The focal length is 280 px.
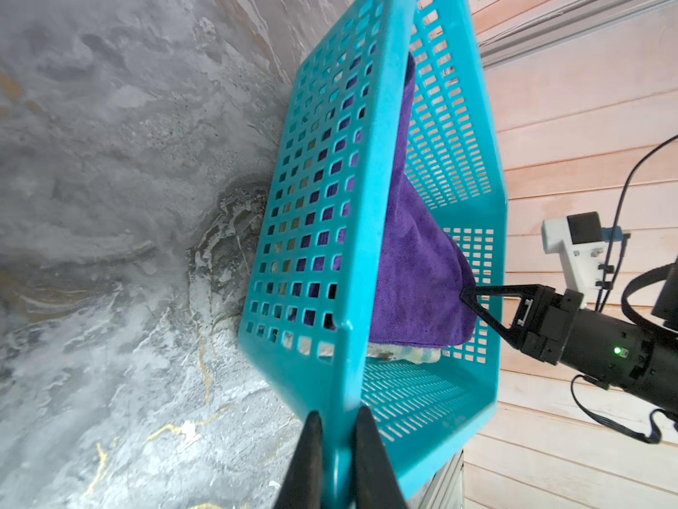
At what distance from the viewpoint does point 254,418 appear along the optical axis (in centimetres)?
18.2

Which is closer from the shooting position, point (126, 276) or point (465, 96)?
point (126, 276)

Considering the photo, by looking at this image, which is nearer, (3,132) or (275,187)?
(3,132)

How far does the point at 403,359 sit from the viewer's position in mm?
330

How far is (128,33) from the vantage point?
0.429 ft

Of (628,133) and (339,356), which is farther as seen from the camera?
(628,133)

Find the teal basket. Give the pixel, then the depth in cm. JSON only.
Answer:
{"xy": [367, 221], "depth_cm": 9.7}

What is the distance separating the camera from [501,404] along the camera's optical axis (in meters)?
0.588

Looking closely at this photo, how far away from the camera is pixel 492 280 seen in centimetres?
37.0

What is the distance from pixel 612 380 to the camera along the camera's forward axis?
9.81 inches

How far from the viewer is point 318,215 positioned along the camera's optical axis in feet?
0.421

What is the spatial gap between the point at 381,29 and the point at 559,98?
1.879 feet

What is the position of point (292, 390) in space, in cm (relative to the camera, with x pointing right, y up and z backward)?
(-1.8, -4.8, -10.6)

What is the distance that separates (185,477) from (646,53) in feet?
2.482

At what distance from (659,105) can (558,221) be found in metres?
0.365

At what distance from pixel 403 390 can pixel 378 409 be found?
5.8cm

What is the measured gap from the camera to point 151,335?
13.5cm

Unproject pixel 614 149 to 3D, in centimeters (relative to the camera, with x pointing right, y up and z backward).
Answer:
(46.1, 16.4, -48.3)
